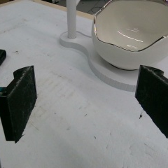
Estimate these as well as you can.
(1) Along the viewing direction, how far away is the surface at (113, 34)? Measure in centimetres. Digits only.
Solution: 29.0
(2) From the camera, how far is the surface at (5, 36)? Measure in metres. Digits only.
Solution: 0.380
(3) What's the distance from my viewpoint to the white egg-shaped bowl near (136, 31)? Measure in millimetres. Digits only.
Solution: 296
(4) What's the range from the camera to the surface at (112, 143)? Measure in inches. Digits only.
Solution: 7.5
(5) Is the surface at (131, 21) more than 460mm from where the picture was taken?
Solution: no
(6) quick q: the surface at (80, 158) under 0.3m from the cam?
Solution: yes
